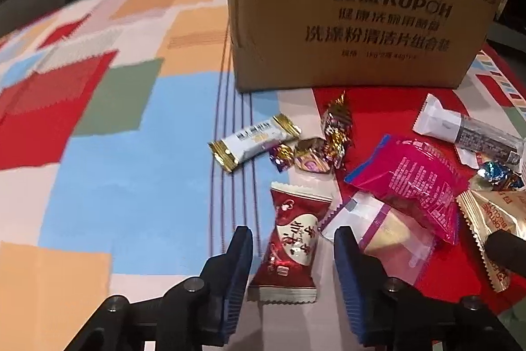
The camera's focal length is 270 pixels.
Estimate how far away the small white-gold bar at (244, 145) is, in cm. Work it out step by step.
Real size ≈ 5.9 cm
Edges: (216, 160), (292, 122)
Size in pixels = √((292 − 216)² + (160 − 122)²) = 85 px
Depth = focal length × real size ÷ size in pixels = 270 × 5.9 ÷ 85 = 18.7 cm
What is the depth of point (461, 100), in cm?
24.1
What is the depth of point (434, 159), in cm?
15.0
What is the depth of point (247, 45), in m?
0.177
